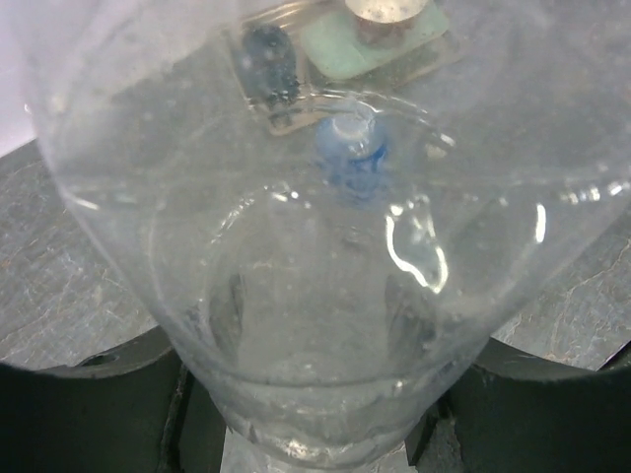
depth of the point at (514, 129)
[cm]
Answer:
63.6
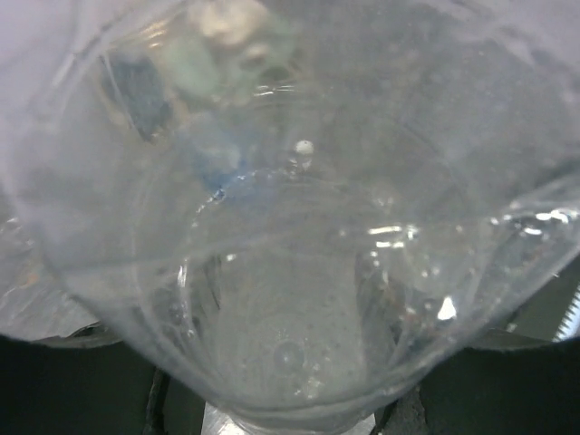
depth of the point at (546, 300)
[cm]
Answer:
46.5
